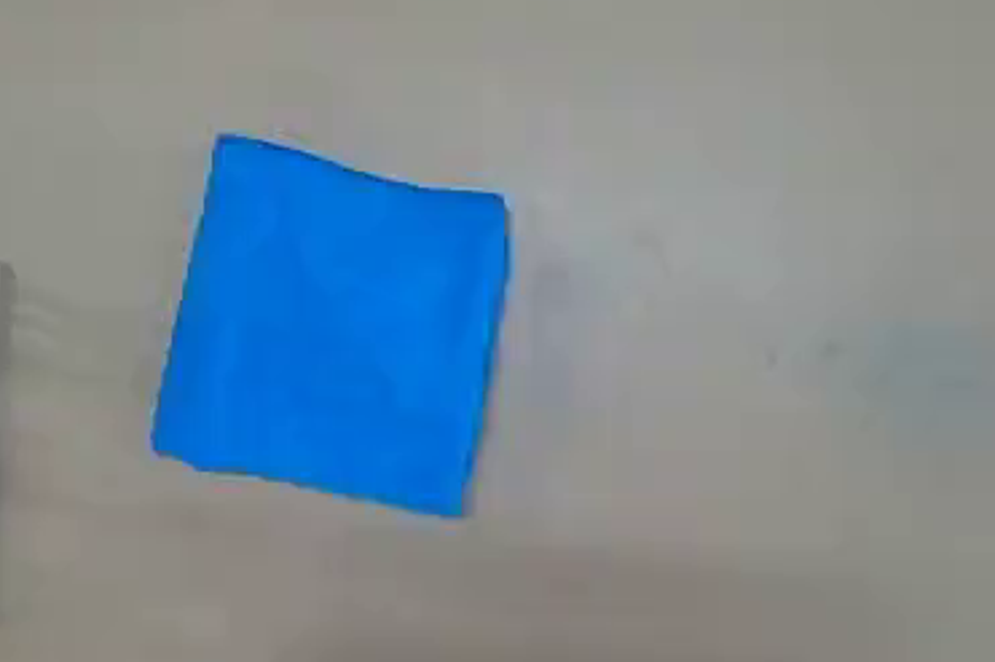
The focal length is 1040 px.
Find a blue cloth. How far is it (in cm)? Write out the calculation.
Position in the image: (333, 336)
Opposite edges: (183, 294), (493, 361)
Size in pixels = √((493 − 183)² + (361 − 294)²) = 317 px
True size ≈ 18.1 cm
Depth = focal length × true size / size in pixels = 1040 × 18.1 / 317 = 59.4 cm
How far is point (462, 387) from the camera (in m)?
0.58
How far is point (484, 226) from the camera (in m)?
0.58
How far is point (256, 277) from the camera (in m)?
0.59
